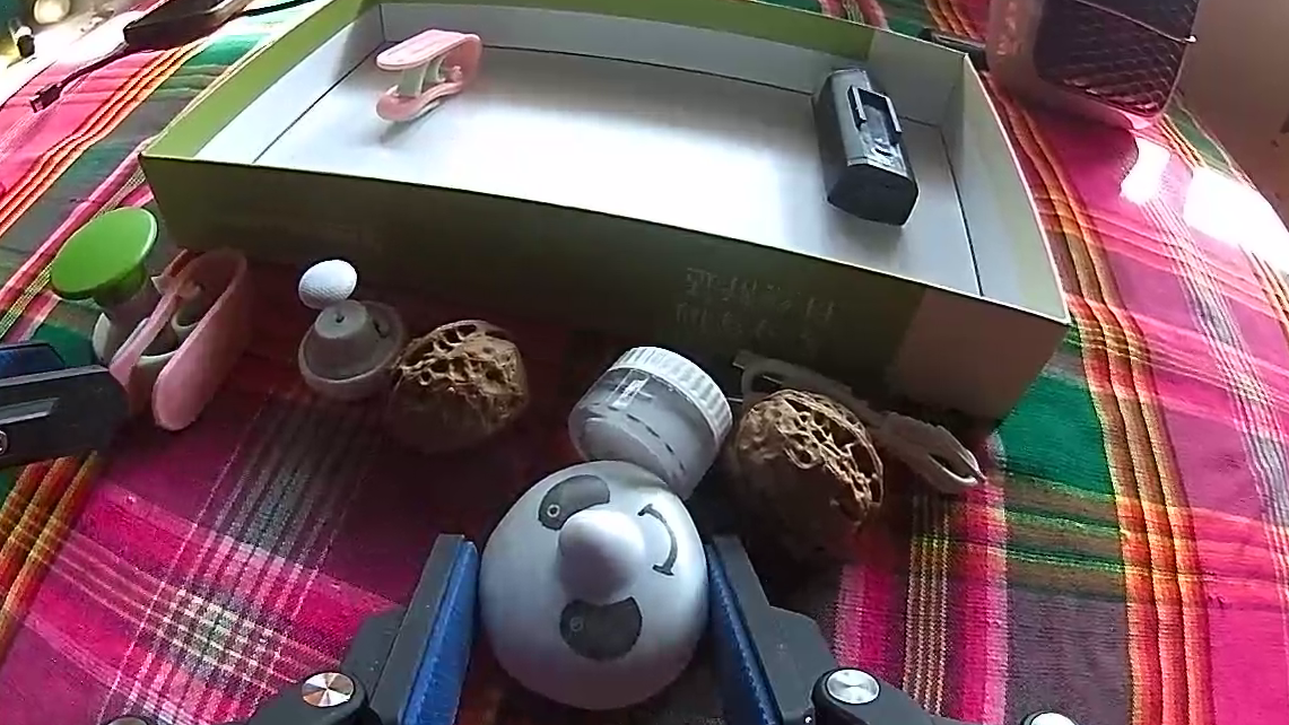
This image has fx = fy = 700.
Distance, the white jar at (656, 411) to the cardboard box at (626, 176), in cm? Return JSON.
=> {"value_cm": 10.7}
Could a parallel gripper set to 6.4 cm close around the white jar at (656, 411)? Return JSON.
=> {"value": true}
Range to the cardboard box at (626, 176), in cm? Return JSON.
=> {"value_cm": 20.6}
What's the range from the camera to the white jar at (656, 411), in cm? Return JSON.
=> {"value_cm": 12.3}
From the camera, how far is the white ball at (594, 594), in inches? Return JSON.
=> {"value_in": 4.1}
